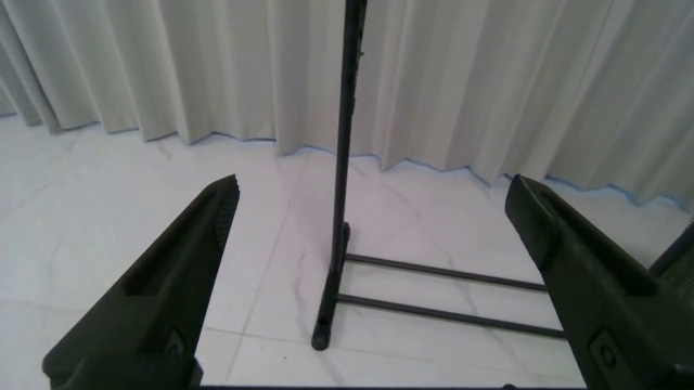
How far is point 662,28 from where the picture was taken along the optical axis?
1.061m

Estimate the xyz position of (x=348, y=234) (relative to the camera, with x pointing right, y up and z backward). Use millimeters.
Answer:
(6, -117, -1060)

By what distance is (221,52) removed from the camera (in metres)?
1.245

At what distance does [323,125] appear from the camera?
4.525 ft

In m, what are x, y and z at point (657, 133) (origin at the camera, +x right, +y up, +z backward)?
(1.127, 0.226, -1.260)

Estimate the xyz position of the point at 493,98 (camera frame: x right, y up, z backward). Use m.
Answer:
(0.527, 0.351, -1.247)

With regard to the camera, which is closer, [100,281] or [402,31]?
[100,281]

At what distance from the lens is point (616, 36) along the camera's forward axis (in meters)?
1.041

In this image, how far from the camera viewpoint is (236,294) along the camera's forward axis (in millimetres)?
888

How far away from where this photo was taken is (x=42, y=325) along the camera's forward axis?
2.518ft

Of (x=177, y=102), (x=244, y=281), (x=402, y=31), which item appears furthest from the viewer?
(x=177, y=102)

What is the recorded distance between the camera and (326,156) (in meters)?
1.419

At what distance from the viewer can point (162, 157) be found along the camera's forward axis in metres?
1.316

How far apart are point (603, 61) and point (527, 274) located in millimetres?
704

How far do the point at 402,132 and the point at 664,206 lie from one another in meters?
1.082

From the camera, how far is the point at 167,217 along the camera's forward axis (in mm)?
1074

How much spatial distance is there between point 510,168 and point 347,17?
3.504 feet

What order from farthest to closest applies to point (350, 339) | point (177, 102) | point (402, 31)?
point (177, 102) → point (402, 31) → point (350, 339)

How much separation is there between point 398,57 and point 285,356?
0.958 metres

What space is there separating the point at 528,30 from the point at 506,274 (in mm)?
763

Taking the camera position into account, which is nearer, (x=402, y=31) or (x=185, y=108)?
(x=402, y=31)

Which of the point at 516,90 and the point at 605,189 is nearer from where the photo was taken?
the point at 516,90

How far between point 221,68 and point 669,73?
1.522 metres
